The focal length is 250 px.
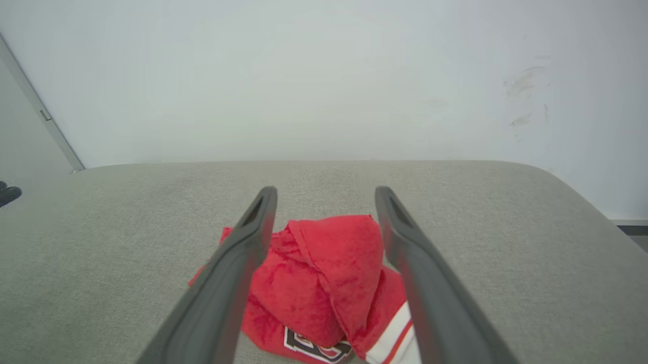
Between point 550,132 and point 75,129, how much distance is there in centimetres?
139.1

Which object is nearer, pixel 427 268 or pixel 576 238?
pixel 427 268

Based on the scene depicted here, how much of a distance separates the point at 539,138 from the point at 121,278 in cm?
85.7

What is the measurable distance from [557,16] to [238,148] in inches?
31.56

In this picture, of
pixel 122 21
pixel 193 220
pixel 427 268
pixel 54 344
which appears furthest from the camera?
pixel 122 21

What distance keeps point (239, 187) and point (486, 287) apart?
0.377m

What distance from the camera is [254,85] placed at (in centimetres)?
62.3

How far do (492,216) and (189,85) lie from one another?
73.1 centimetres

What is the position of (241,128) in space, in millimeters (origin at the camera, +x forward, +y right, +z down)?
(692, -227, -143)

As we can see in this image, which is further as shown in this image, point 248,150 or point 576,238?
point 248,150

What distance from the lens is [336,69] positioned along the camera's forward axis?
574 mm

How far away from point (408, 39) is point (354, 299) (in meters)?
0.545

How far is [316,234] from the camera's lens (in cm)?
19.7

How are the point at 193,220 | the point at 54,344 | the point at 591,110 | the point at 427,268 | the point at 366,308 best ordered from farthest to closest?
the point at 591,110, the point at 193,220, the point at 54,344, the point at 366,308, the point at 427,268

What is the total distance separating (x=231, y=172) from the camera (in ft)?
1.610

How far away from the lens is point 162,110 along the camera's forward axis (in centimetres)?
69.9

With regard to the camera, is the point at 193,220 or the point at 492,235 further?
the point at 193,220

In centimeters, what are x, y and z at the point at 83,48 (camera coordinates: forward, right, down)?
(63.7, -65.2, -35.6)

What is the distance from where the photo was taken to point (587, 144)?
0.574 meters

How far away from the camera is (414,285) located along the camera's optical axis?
70 millimetres

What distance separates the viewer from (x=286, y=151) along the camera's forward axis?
709mm

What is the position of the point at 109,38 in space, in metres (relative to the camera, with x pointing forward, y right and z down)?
(0.613, -0.554, -0.365)

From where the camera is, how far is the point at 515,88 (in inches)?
21.23
